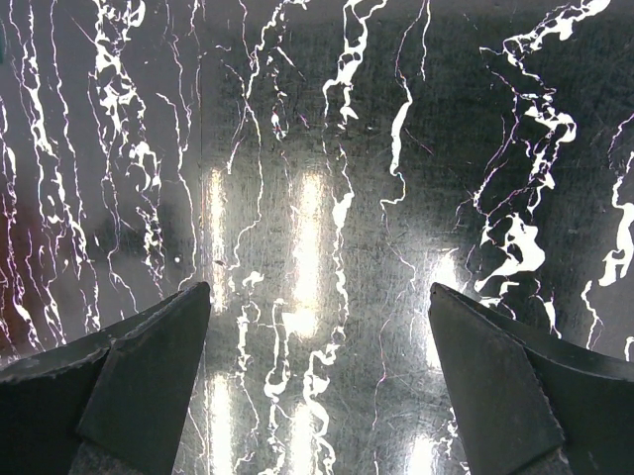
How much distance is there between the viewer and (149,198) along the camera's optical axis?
1.159ft

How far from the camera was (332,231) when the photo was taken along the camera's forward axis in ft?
0.97

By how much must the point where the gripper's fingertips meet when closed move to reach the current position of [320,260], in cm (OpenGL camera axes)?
(0.1, 0.4, -15.8)

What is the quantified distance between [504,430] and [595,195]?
7.88 inches

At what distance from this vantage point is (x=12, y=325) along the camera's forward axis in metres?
0.49

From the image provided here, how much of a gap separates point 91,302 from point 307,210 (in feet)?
0.93

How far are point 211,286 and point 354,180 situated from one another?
0.17 meters

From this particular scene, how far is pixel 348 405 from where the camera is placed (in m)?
0.33

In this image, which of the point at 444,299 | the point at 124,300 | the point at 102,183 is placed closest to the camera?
the point at 444,299

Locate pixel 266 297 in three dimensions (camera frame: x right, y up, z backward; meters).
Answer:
(-0.046, -0.048, -0.334)

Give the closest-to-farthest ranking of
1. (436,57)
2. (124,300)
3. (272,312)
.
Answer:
(436,57), (272,312), (124,300)

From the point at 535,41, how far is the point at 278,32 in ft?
0.54

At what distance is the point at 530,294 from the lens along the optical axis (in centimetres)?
25.7

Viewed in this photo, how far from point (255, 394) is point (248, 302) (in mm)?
95

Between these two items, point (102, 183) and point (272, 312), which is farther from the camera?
point (102, 183)

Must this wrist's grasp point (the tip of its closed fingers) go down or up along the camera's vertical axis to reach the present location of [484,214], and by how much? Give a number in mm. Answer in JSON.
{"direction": "up", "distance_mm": 37}

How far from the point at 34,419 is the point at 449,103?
253 millimetres

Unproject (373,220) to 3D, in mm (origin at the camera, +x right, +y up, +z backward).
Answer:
(39, 16, -283)

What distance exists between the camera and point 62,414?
0.07 metres

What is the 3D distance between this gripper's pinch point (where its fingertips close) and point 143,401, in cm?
7.1

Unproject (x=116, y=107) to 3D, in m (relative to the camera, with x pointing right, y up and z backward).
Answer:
(-0.182, 0.119, -0.341)

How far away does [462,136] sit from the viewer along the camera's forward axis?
0.813ft

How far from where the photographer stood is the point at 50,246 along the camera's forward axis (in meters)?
0.42

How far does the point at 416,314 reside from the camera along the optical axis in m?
0.29

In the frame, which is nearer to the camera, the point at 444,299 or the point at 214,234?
the point at 444,299

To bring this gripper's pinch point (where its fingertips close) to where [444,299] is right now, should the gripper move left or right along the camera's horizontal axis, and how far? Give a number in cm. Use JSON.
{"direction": "right", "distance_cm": 4.4}
